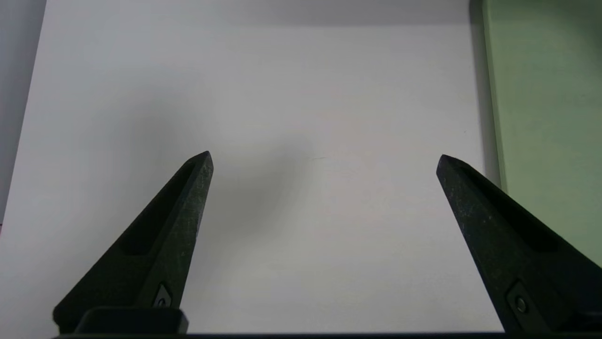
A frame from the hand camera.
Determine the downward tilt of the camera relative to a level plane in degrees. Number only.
78

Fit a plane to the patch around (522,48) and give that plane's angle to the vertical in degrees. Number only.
90

